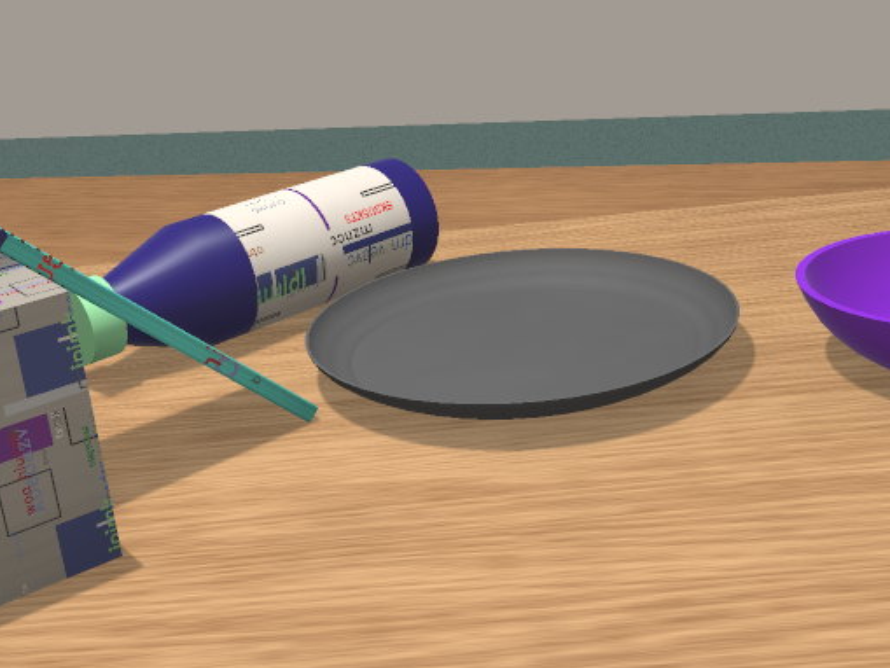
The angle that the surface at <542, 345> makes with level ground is 0°.
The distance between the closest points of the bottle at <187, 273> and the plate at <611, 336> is 14 mm.
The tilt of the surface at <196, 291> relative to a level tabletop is 78°.
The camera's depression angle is 21°.
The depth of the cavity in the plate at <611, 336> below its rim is 12 mm.
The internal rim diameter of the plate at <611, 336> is 148 mm.
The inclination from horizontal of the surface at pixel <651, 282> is 34°.
